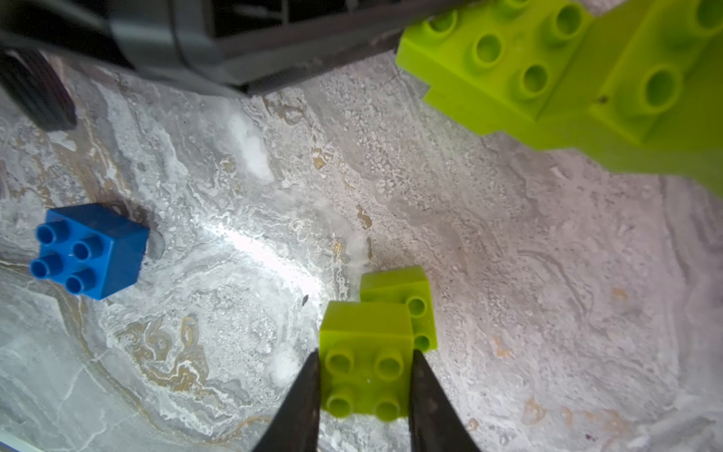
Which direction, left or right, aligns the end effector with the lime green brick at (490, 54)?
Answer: The answer is right.
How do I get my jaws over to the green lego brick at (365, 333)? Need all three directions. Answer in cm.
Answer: 0.1 cm to the right, 1.9 cm up and 0.3 cm back to reach the green lego brick at (365, 333).
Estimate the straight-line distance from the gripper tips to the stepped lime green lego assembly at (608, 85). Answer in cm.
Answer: Estimated at 10.5 cm.
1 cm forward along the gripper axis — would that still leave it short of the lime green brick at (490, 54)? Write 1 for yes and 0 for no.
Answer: 1
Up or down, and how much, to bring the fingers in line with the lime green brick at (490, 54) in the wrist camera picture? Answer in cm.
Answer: Nudge it 9.6 cm up.
